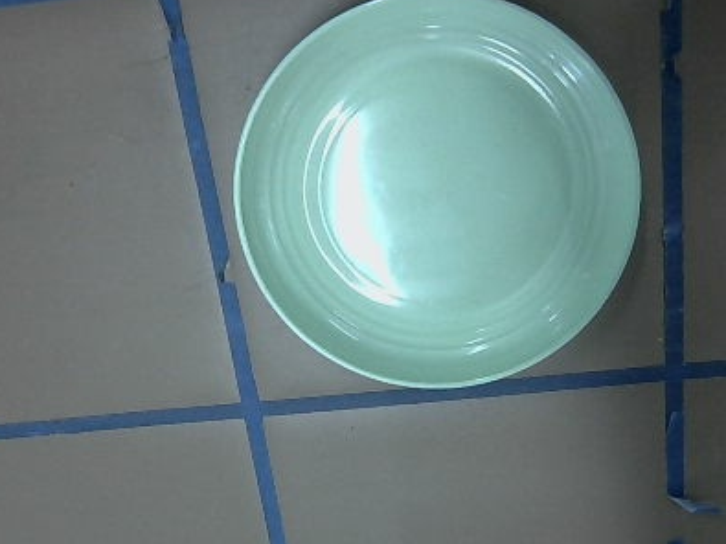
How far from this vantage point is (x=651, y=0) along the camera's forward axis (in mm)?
402

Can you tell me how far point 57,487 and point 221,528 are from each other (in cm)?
10.3

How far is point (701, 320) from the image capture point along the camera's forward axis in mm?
453

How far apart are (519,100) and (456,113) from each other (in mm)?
31

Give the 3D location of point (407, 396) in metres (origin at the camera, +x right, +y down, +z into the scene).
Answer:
(0.025, 0.071, 0.484)

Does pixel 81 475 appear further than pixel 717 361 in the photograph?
Yes

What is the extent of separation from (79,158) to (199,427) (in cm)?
16.6

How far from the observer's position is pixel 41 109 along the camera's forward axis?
1.466 feet

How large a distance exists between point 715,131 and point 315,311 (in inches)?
8.86

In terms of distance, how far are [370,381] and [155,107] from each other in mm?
187

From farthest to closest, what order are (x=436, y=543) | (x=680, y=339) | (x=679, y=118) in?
1. (x=436, y=543)
2. (x=680, y=339)
3. (x=679, y=118)

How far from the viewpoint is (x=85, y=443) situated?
0.513 meters

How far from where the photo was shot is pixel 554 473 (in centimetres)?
49.1

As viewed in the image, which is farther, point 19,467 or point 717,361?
point 19,467

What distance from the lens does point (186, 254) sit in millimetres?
467

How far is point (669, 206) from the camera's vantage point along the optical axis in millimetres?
434

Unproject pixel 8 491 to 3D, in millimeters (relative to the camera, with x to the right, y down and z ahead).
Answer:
(-219, 136, 529)

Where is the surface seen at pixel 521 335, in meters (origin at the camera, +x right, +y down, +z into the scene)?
(0.085, 0.034, 0.456)

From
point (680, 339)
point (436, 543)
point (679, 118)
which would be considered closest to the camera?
point (679, 118)

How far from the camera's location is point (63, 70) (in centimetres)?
43.9

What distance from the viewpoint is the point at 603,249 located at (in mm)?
434

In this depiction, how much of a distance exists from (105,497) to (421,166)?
28.4 cm
